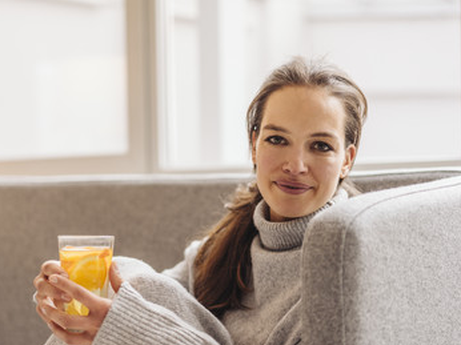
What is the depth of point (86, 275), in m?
1.191
